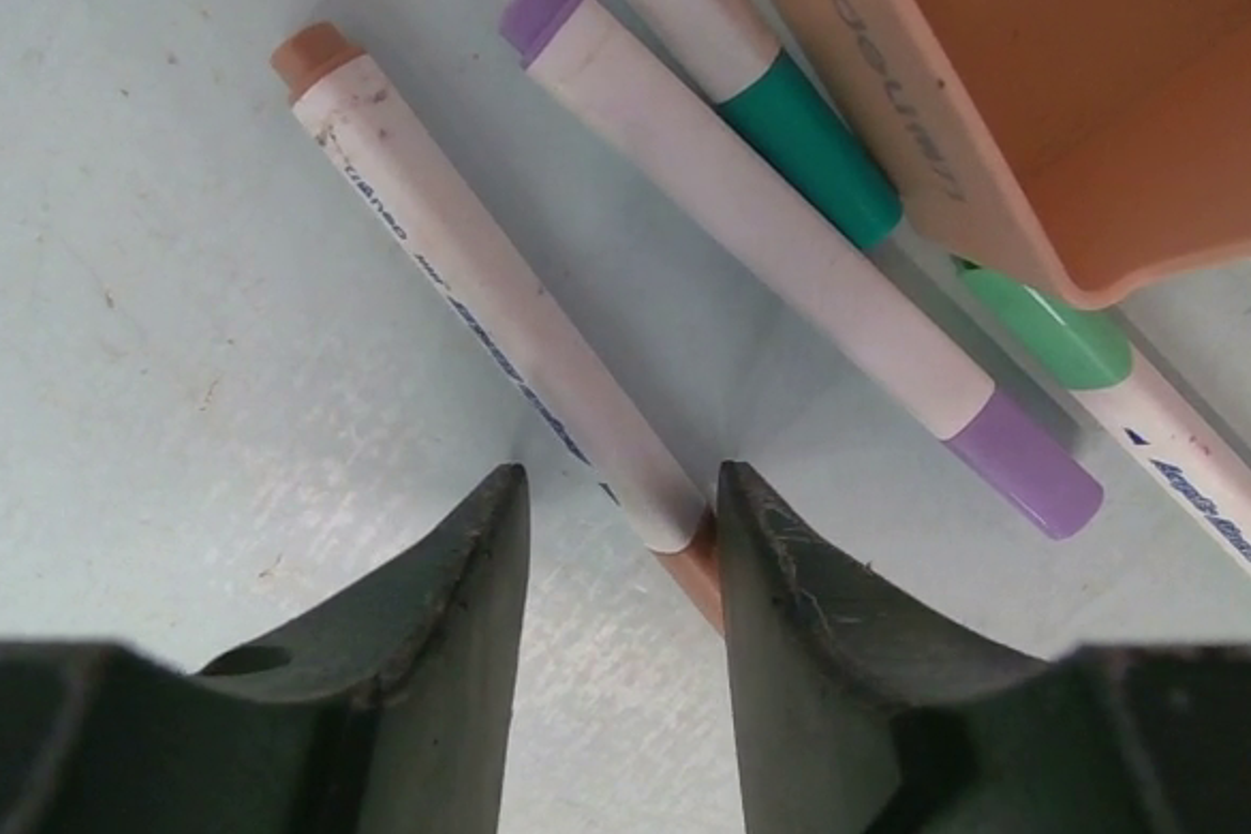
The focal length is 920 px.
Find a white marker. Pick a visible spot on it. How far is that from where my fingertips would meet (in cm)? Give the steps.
Where the fingertips would meet: pixel (626, 485), depth ≈ 14.9 cm
White marker: pixel (595, 67), depth ≈ 12.0 cm
Forward = object depth − fingertip depth = 12.0 − 14.9 = -2.9 cm
Right of the fingertips ≈ -0.4 cm
Down from the fingertips ≈ -5.8 cm
Straight-line distance = √(forward² + right² + down²) = √((-2.9)² + (-0.4)² + (-5.8)²) = 6.5 cm
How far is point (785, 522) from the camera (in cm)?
11.5
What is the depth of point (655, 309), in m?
0.14
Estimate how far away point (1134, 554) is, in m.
0.17
